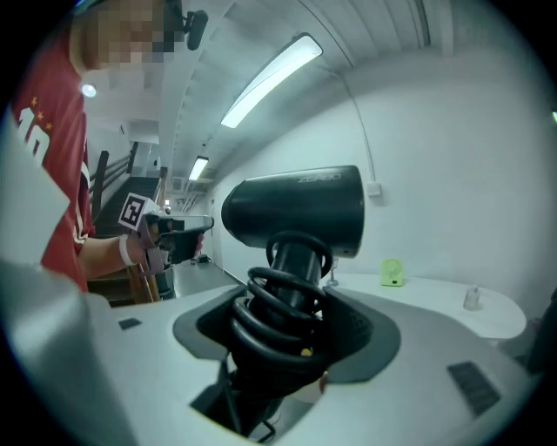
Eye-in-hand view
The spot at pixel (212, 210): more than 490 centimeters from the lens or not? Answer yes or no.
No.

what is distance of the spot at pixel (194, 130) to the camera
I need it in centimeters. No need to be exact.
153 centimeters.

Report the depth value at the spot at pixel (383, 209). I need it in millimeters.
737 millimeters.

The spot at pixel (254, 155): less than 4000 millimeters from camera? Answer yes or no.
Yes.

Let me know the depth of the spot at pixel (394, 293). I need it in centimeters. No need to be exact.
50 centimeters.

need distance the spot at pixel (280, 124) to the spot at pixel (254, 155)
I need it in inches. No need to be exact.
23 inches.

